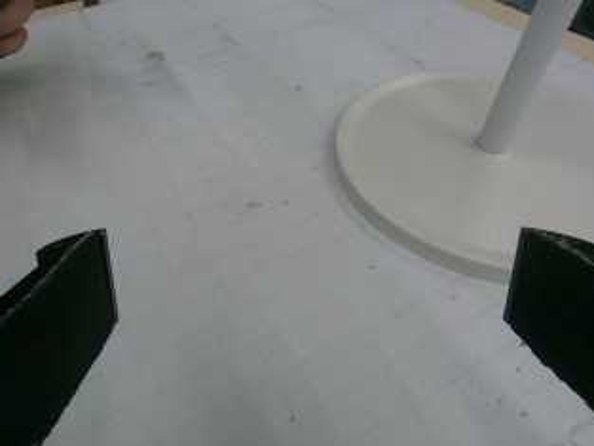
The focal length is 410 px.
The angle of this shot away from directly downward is 43 deg.
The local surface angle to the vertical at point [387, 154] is 88 deg.
